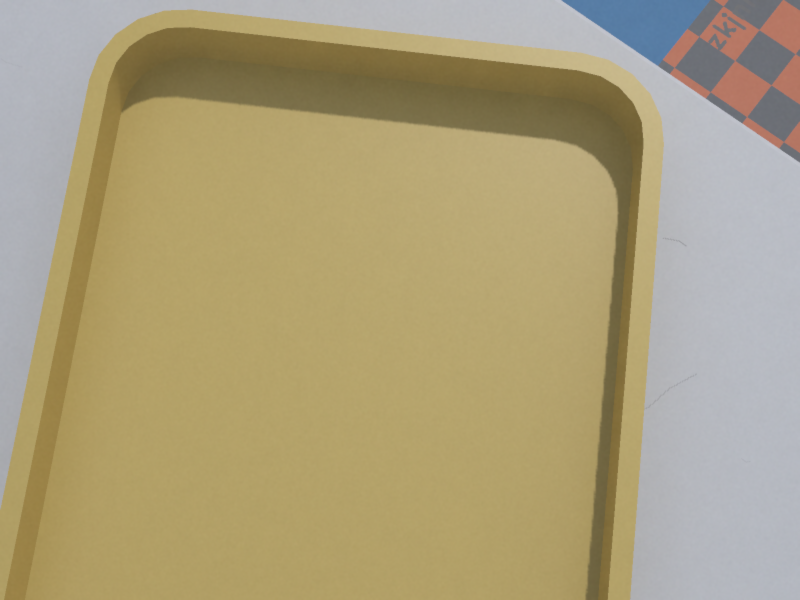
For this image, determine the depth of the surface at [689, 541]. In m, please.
about 0.312 meters
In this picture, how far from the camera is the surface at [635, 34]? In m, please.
about 1.103 meters
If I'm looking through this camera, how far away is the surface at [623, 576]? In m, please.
about 0.291 meters
